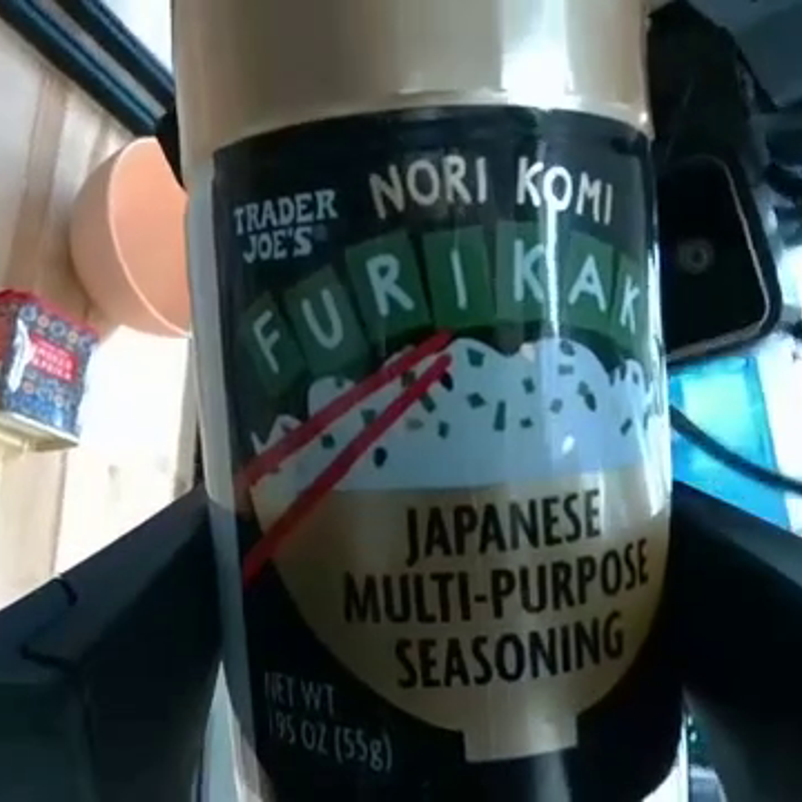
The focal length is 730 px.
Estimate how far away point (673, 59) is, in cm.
14.2
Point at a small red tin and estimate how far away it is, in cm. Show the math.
Location: (25, 364)
Opposite edges: (9, 439), (45, 304)
Size in pixels = √((45 - 9)² + (439 - 304)²) = 140 px
Actual size ≈ 8.5 cm
Depth = focal length × actual size / size in pixels = 730 × 8.5 / 140 = 44.3 cm
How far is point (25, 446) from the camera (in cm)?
46.6
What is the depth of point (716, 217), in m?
0.153
